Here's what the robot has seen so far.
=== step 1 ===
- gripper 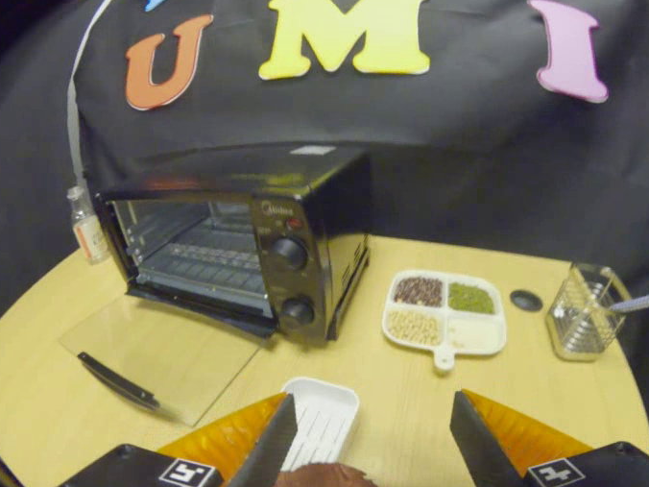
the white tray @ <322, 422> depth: 0.24 m
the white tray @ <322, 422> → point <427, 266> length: 0.33 m
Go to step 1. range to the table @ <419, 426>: 0.23 m
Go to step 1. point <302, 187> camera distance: 0.26 m
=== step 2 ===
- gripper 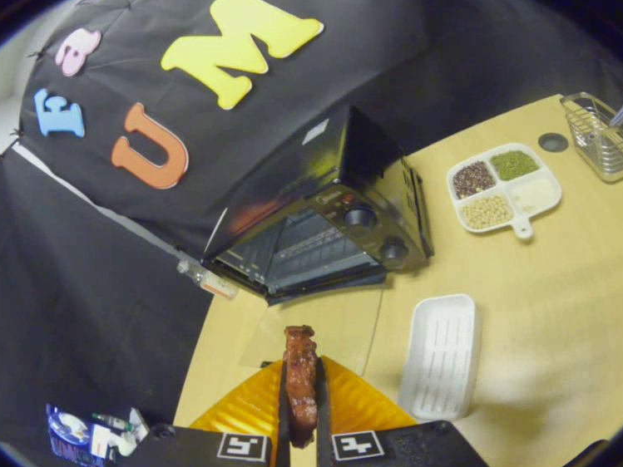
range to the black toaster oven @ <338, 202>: 0.28 m
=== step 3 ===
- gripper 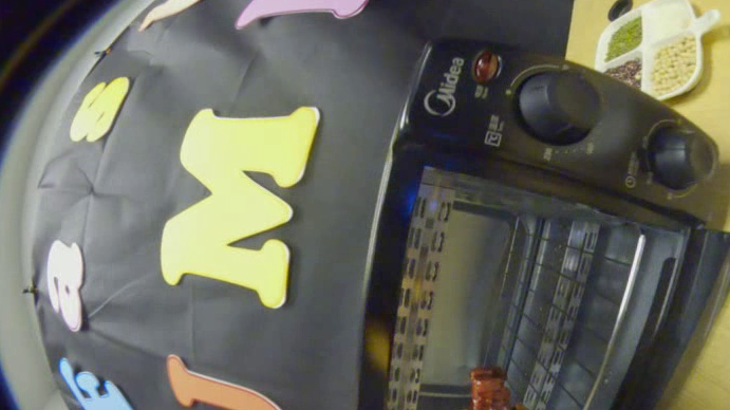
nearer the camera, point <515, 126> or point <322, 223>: point <515, 126>
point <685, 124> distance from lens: 0.12 m
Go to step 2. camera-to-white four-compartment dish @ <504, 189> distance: 0.30 m
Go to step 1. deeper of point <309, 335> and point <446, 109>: point <446, 109>
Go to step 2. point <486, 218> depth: 0.31 m
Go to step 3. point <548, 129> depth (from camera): 0.12 m
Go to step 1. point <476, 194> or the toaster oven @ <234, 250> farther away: point <476, 194>
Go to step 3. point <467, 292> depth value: 0.34 m
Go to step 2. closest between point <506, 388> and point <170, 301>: point <506, 388>
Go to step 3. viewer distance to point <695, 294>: 0.11 m
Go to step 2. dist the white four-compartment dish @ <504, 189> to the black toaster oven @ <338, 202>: 0.25 m
